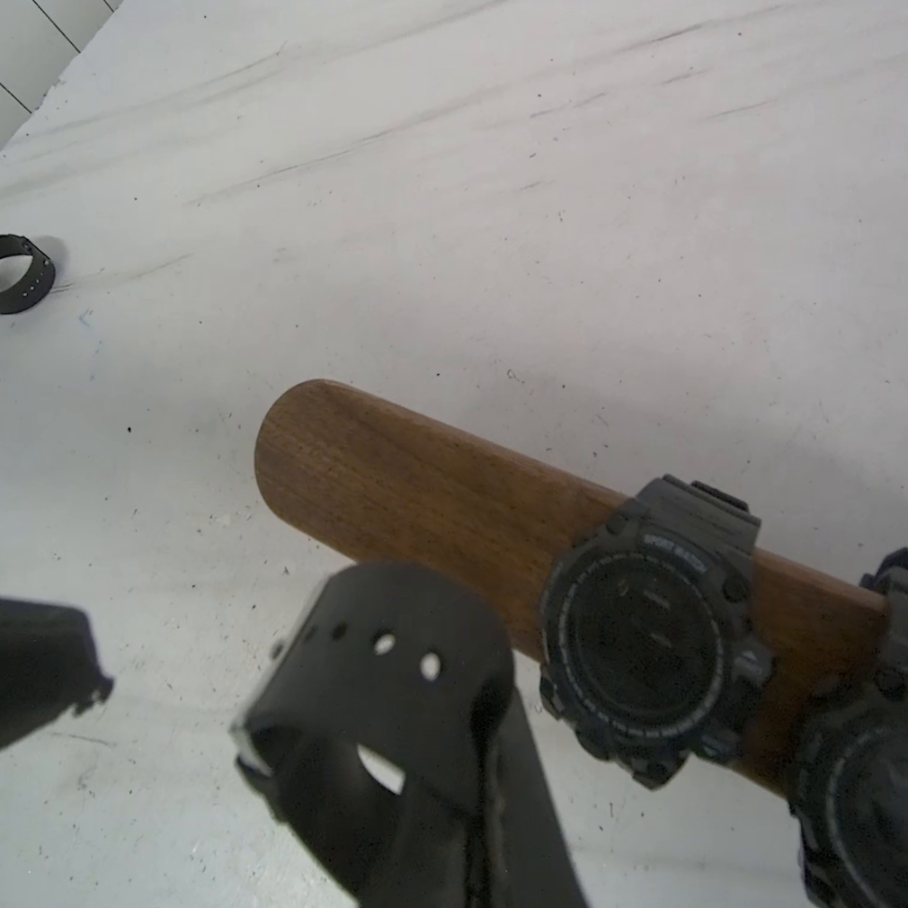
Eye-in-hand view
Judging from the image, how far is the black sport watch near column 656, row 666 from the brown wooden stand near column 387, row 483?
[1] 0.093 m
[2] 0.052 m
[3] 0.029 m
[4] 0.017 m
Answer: [1] 0.093 m
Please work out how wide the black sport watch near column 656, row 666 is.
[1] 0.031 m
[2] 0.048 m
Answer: [2] 0.048 m
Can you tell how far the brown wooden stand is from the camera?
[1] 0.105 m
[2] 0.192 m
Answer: [2] 0.192 m
